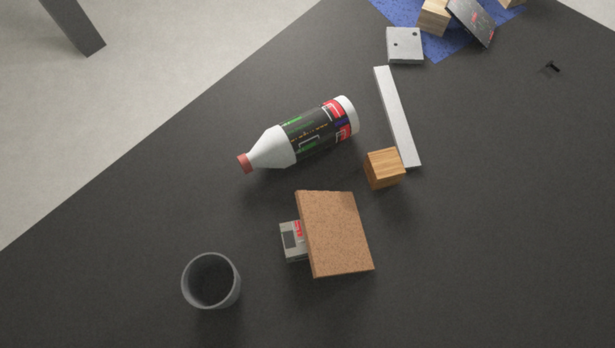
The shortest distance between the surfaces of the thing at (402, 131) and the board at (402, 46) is 1.4 cm.
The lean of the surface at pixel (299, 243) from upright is 90 degrees.
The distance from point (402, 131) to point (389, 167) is 9.7 cm.
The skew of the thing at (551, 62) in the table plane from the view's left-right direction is 54 degrees.
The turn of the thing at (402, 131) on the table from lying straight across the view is 80 degrees.
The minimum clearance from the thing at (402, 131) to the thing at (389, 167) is 1.5 cm.
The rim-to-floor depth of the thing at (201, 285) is 7.2 cm.
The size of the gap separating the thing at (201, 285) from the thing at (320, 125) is 13.1 cm.
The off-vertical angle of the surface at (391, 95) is 90 degrees.
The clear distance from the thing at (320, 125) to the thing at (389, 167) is 4.6 cm.
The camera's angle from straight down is 24 degrees.
